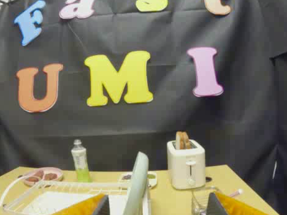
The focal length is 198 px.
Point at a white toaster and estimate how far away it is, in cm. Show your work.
Pixel: (186, 164)
Endpoints: (168, 165), (205, 164)
Apparent size = sqrt((205 - 168)^2 + (165 - 164)^2) = 37 px
Physical size ≈ 13.0 cm
Distance from the camera = focal length * physical size / apparent size = 198 * 13.0 / 37 = 69.6 cm
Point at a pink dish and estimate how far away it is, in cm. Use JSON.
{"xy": [41, 176], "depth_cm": 76.0}
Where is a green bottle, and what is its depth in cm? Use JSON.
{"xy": [80, 162], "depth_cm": 74.4}
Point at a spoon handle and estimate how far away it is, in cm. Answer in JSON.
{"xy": [241, 191], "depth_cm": 58.1}
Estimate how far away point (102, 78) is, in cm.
99.6
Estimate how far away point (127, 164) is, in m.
1.013
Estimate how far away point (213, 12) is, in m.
0.995
